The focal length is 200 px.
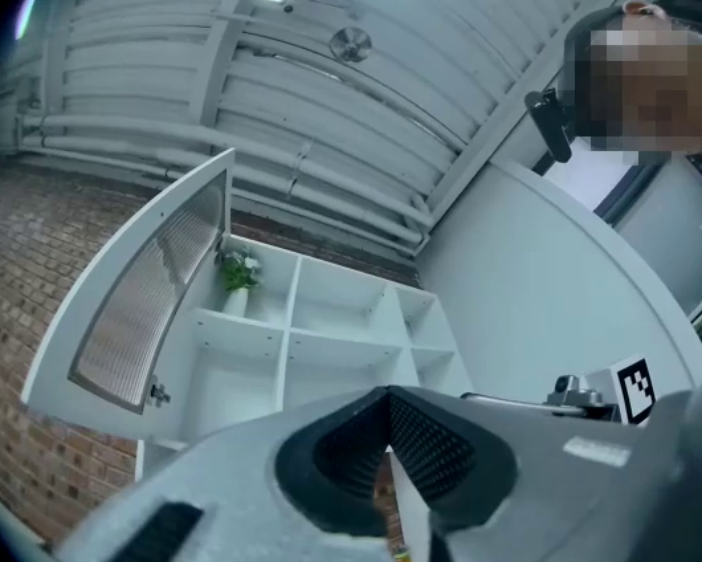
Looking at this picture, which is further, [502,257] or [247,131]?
[247,131]

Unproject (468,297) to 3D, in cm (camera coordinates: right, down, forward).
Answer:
(73.8, 10.0, 112.4)

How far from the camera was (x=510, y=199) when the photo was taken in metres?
0.954

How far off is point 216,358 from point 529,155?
6.964 ft

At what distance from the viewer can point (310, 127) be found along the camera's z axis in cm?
119.6

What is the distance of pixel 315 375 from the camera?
2.308 ft

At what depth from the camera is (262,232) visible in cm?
118.9

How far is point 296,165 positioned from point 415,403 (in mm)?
1229

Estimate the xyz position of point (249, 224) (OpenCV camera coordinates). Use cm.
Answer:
(-63.7, -35.3, 118.8)

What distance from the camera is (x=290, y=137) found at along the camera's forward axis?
1.230 metres

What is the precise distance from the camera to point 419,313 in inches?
40.48

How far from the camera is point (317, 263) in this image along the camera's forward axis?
77.6 cm

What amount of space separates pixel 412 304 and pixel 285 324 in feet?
2.173

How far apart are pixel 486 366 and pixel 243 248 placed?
1270 millimetres

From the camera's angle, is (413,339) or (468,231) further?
(468,231)

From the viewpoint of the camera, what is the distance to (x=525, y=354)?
27.41 inches

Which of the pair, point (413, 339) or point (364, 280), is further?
point (413, 339)

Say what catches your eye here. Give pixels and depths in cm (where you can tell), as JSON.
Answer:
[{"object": "door", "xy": [150, 298]}, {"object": "potted plant", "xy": [237, 273], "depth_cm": 67.0}]
